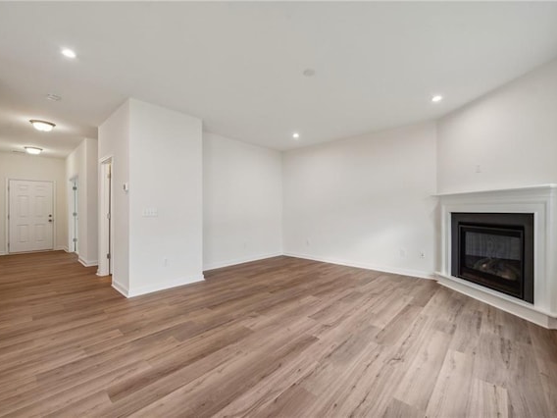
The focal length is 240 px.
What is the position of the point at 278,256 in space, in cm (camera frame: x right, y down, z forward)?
(-4, 124, 622)

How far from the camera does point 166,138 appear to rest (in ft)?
11.7

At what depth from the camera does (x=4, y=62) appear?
2.31m

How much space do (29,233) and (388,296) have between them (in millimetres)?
8981

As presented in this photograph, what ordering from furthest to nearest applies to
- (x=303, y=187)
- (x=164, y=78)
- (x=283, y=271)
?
(x=303, y=187) > (x=283, y=271) > (x=164, y=78)

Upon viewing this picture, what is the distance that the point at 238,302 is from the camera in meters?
3.07

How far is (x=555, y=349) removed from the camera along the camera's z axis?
2.16 meters

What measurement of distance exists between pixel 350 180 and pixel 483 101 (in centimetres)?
237

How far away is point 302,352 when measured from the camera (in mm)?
2025

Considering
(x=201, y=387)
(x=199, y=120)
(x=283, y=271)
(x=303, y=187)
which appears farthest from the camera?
(x=303, y=187)

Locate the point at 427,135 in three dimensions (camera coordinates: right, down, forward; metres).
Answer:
(2.54, -1.25, 4.25)

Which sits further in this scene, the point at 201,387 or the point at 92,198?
the point at 92,198

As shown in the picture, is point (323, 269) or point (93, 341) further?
point (323, 269)

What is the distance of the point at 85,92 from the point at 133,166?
1.04 meters

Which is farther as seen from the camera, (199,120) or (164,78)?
(199,120)

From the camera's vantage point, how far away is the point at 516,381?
177 centimetres

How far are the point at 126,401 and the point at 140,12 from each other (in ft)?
8.94

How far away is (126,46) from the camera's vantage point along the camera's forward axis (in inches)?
84.4

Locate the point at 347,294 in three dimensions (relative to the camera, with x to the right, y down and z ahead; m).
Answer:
(0.96, 1.21, 3.42)

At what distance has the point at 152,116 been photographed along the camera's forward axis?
340 centimetres

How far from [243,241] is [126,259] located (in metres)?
2.63

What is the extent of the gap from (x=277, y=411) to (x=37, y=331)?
8.29 ft

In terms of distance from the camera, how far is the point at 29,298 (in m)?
3.07
